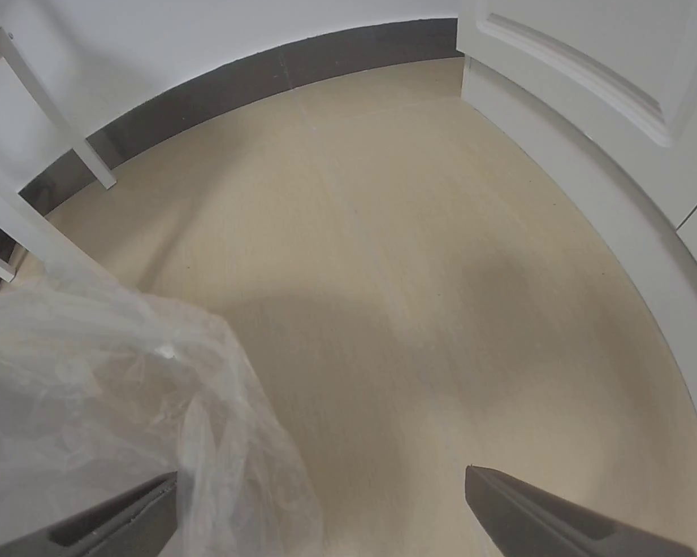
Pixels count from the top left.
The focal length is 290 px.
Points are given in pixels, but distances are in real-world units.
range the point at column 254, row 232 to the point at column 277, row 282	3.3 inches
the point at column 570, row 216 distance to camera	12.2 inches
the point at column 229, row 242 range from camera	13.4 inches
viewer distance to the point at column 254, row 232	13.5 inches
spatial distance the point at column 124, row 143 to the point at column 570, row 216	31.2 inches
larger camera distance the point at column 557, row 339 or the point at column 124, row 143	The point at column 124, row 143
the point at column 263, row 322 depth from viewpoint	10.8 inches
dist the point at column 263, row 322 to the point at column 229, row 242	5.0 inches
